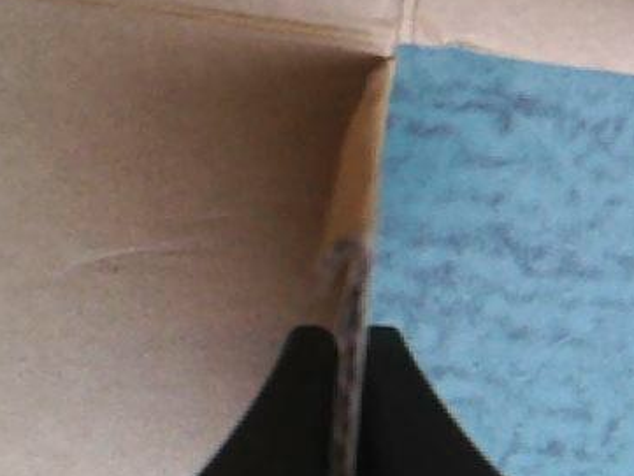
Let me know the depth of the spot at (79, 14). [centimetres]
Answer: 12.6 cm
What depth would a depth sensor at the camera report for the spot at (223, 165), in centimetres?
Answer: 14.0 cm
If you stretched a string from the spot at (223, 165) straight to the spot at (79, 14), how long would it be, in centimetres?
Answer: 3.2 cm
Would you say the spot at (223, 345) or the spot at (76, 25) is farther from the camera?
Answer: the spot at (223, 345)
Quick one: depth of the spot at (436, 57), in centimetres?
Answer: 13.8 cm
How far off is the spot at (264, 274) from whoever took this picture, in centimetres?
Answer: 14.8 cm
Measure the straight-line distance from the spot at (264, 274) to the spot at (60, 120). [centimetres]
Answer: 4.2 cm
